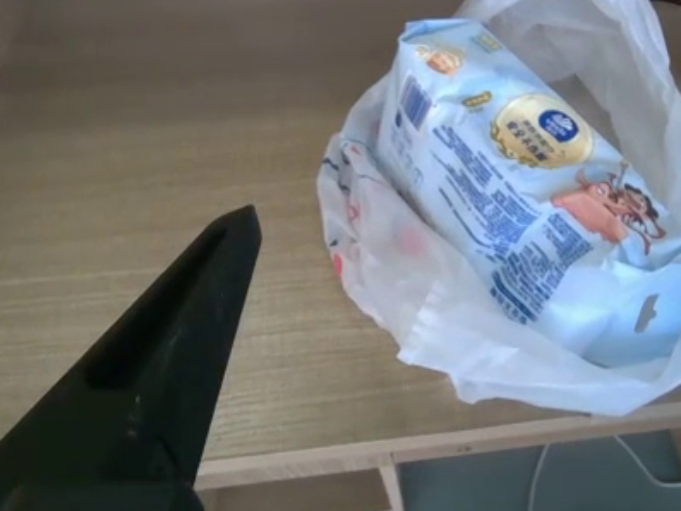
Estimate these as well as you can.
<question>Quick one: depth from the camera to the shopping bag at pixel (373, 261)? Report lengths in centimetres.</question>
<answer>32.2 cm</answer>
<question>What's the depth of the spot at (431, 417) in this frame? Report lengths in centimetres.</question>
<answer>31.8 cm</answer>
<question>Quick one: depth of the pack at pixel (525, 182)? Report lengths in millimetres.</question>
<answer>265 mm</answer>
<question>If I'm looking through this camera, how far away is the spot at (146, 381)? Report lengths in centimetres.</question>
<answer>8.5 cm</answer>
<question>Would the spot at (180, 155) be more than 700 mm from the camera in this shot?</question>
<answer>no</answer>
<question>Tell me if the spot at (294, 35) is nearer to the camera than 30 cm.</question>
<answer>no</answer>
